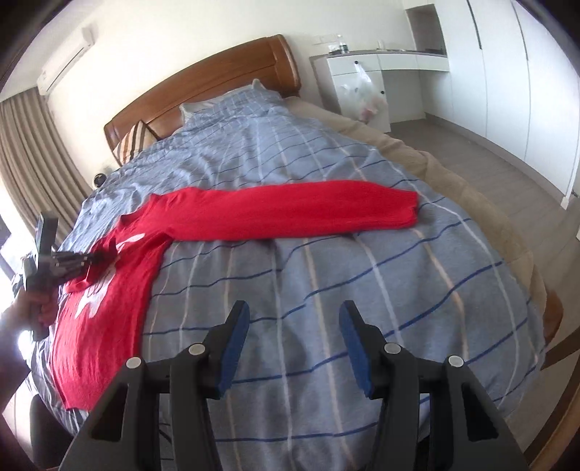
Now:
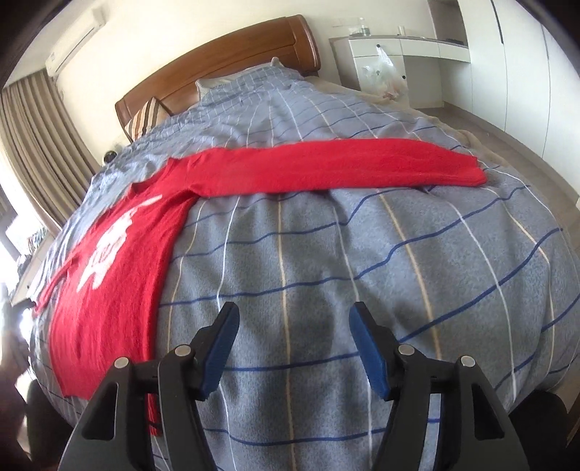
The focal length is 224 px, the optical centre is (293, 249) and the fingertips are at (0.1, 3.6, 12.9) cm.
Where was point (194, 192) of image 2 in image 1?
[168, 235]
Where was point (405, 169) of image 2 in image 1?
[338, 215]
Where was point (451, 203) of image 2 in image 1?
[370, 250]
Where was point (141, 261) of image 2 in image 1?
[128, 296]
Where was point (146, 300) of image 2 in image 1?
[132, 330]
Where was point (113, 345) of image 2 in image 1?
[108, 365]
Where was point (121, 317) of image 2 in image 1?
[114, 343]
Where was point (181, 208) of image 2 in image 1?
[158, 250]
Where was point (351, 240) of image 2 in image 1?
[283, 285]
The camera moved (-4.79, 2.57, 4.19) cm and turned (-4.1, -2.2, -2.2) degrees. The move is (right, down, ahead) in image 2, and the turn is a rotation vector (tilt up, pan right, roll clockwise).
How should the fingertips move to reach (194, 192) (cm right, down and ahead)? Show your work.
Same point in image 1: (168, 235)
Lens distortion: too large to triangulate
Estimated depth ≈ 27.9 cm
Right of the camera ≈ -13.6 cm
Down from the camera ≈ -7.8 cm
Offset = (right, down, depth) − fingertips = (-13.6, -7.8, 27.9) − (0.1, 3.6, 12.9) = (-13.7, -11.4, 15.0) cm
Between the fingers? no
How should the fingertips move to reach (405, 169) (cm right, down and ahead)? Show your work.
Same point in image 1: (338, 215)
Lens distortion: too large to triangulate
Estimated depth ≈ 18.4 cm
Right of the camera ≈ 10.7 cm
Down from the camera ≈ -7.6 cm
Offset = (right, down, depth) − fingertips = (10.7, -7.6, 18.4) − (0.1, 3.6, 12.9) = (10.6, -11.2, 5.5) cm
Between the fingers? no
